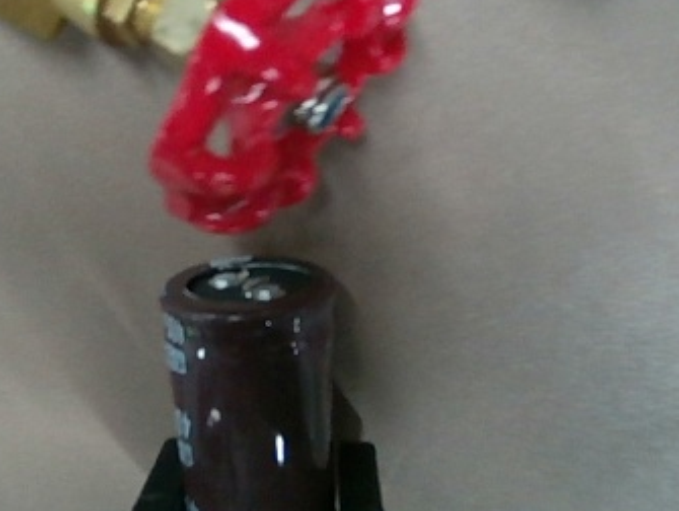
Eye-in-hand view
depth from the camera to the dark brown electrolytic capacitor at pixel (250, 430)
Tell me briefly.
The depth is 12.5 centimetres.
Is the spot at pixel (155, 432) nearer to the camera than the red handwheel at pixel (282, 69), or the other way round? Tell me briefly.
It's the red handwheel at pixel (282, 69).
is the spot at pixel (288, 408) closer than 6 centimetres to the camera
No.
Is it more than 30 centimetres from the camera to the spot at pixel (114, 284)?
No.
